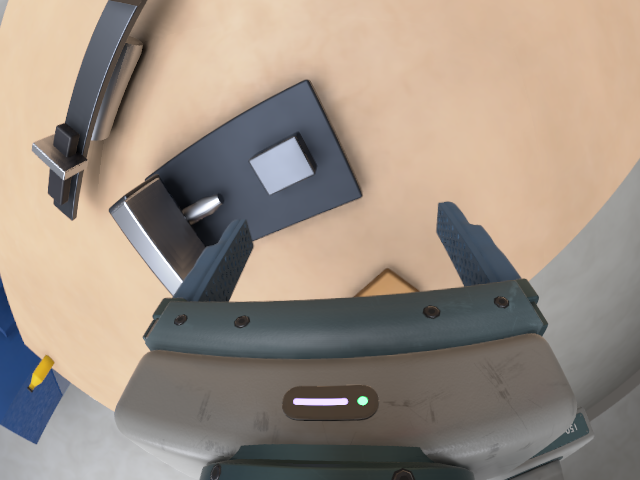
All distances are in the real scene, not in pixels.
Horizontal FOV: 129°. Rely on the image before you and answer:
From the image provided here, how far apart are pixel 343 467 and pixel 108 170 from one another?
0.418 metres

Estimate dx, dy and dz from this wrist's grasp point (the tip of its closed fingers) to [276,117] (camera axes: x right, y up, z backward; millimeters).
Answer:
(-54, 106, -85)

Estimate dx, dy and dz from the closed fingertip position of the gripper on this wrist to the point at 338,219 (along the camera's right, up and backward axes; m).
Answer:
(0.008, 0.015, -0.161)

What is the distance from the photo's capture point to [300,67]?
0.241 metres

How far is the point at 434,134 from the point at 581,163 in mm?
225

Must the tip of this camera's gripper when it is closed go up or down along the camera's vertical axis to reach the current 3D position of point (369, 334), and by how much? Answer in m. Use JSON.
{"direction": "down", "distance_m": 0.031}

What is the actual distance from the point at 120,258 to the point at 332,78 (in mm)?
407

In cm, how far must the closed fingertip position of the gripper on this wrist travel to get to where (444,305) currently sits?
10.0

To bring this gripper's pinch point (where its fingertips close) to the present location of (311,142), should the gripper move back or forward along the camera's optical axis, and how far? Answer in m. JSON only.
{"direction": "forward", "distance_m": 0.096}

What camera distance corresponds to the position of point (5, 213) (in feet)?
1.179

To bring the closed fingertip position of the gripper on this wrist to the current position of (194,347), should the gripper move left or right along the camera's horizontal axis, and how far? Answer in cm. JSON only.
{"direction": "left", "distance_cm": 4.6}

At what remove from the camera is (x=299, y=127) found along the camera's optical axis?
25.2 centimetres

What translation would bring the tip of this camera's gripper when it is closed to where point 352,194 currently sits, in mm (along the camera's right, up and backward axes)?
(20, 37, -121)

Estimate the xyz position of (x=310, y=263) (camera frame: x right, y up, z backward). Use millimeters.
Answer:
(-12, -30, -359)

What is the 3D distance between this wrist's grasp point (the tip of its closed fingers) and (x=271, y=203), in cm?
14.9

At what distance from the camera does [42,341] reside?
64.7 cm

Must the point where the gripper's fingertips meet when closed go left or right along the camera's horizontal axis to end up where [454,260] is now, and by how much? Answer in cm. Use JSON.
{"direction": "right", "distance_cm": 5.3}

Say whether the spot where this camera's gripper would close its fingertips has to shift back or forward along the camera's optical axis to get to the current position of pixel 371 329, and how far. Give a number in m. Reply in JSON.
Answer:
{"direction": "back", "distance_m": 0.097}

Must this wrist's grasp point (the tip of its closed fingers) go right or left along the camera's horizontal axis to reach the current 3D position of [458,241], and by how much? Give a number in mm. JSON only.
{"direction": "right", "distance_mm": 52}

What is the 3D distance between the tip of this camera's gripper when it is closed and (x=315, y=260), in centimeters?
19.7
